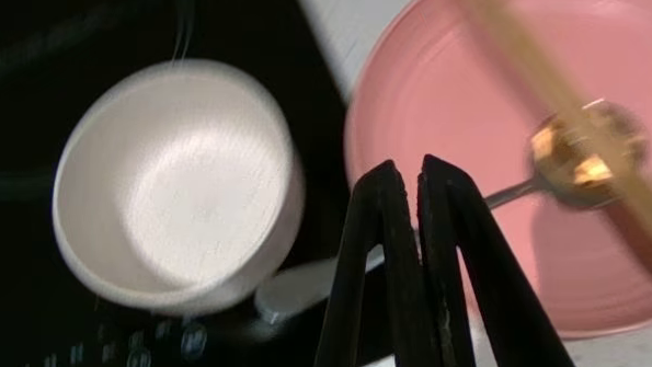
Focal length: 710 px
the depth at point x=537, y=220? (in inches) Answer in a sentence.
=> The depth at point x=537, y=220 is 13.5 in.
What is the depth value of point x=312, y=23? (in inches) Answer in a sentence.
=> The camera sees point x=312, y=23 at a depth of 17.0 in.
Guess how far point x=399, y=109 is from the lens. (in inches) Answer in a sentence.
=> Relative to the camera, point x=399, y=109 sits at a depth of 15.2 in.
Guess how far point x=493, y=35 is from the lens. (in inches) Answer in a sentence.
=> Point x=493, y=35 is at a depth of 15.0 in.
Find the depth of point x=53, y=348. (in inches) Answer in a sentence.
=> The camera sees point x=53, y=348 at a depth of 14.6 in.
